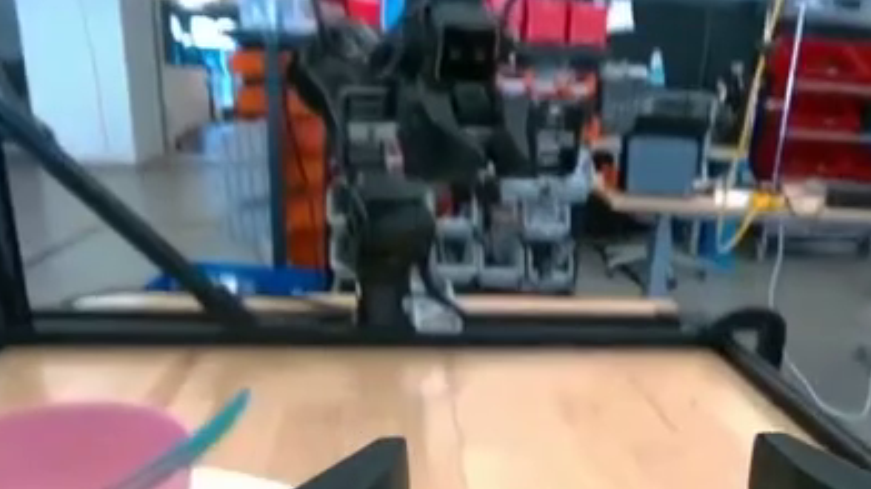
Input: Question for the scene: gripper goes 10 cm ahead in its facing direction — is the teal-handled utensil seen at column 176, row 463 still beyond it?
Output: yes
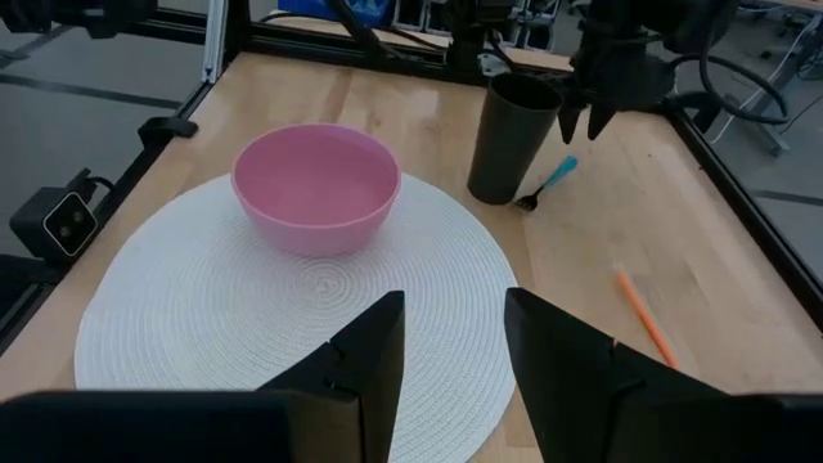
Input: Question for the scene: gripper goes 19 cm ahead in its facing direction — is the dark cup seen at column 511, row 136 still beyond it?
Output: yes
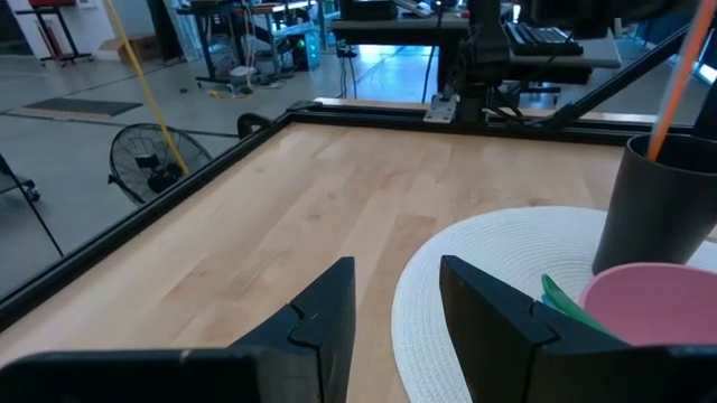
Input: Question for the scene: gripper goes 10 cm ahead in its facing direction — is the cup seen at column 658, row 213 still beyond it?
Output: yes
